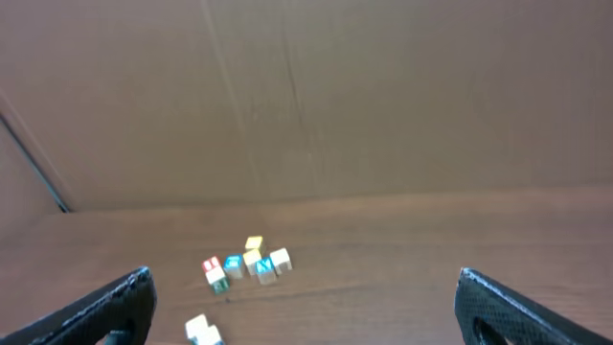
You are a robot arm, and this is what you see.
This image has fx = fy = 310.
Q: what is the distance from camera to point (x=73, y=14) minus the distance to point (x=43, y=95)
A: about -12.9 cm
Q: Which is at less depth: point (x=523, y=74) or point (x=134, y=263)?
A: point (x=523, y=74)
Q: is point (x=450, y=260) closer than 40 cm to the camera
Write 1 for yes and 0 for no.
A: 0
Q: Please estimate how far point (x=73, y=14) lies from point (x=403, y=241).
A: about 81.2 cm
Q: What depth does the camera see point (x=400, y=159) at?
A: about 65.3 cm
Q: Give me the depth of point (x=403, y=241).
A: about 58.1 cm
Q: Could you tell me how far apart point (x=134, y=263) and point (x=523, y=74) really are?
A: about 85.1 cm
